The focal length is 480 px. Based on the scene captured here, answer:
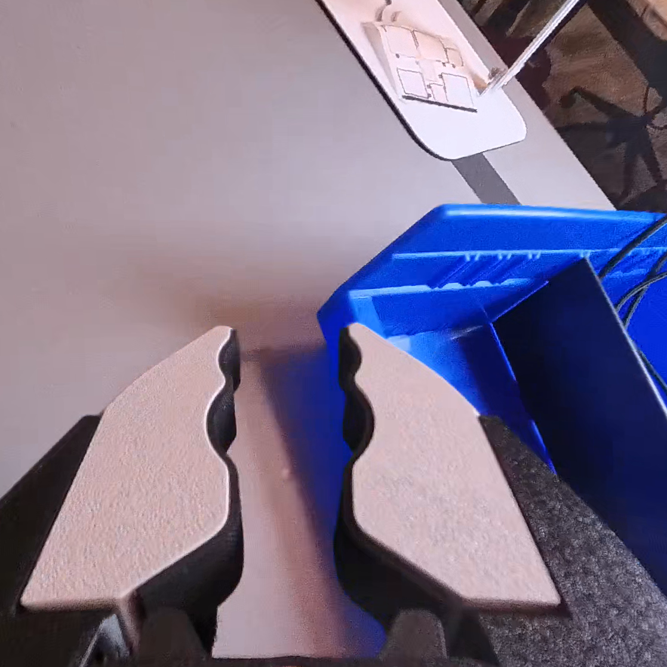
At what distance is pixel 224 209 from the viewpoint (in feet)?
0.88

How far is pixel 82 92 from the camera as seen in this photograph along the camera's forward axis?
251 millimetres

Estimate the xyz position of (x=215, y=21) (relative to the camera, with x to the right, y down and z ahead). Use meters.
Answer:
(-0.085, -0.208, 0.332)

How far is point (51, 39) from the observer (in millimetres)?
256

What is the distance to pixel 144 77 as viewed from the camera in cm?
27.8

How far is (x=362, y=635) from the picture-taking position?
0.21 metres

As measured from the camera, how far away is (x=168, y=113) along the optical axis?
0.28 m

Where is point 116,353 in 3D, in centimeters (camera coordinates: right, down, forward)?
(-9.8, 1.0, 20.2)

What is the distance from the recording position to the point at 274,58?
1.141 ft

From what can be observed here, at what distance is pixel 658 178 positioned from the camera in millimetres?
2471

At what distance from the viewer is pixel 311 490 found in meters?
0.22
